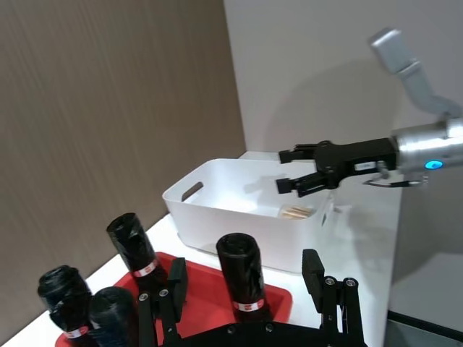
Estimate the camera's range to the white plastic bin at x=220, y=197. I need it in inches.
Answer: Roughly 27.3 inches
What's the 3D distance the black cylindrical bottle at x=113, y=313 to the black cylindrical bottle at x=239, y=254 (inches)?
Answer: Roughly 4.9 inches
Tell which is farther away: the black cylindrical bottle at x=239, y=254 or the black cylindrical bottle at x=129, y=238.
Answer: The black cylindrical bottle at x=129, y=238
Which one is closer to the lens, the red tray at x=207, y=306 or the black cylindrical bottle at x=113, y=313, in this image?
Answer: The black cylindrical bottle
